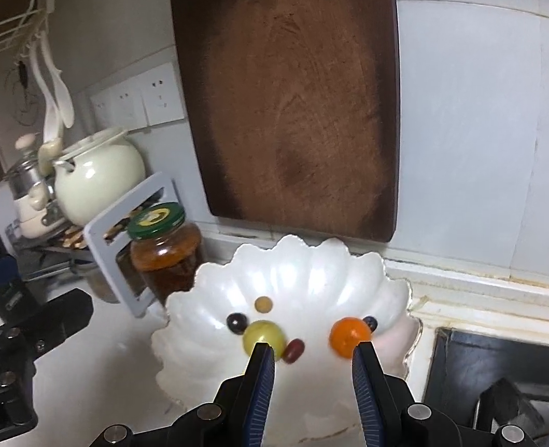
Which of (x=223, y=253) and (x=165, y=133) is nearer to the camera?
(x=165, y=133)

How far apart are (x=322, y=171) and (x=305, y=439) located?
10.51 inches

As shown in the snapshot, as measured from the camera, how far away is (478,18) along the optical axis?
209mm

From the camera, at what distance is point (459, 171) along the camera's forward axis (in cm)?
29.8

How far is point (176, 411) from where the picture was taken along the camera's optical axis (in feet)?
0.99

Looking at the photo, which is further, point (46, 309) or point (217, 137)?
point (217, 137)

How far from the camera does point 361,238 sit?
361 millimetres

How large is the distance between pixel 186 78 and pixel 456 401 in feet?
1.59

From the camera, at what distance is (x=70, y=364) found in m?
0.39

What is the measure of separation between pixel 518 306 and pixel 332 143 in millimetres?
310

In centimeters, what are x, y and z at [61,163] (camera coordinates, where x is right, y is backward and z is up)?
(-30.3, -37.6, 9.4)

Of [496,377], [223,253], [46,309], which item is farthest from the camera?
[223,253]

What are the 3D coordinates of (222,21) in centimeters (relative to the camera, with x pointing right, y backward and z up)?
(-6.6, -31.1, 23.3)

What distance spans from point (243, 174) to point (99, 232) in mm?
205

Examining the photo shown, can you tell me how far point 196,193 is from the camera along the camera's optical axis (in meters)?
0.52

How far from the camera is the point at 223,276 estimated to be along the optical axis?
416 mm

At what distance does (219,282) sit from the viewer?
0.41m

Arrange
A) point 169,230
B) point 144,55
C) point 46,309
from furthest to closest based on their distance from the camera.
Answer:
point 144,55 → point 169,230 → point 46,309

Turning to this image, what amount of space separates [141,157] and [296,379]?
1.342 feet

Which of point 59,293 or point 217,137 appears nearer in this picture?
point 217,137

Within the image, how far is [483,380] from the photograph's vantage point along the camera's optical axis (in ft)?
0.83

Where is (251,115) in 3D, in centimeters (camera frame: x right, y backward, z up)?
(-2.9, -35.8, 12.6)

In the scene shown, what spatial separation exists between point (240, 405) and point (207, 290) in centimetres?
33.4
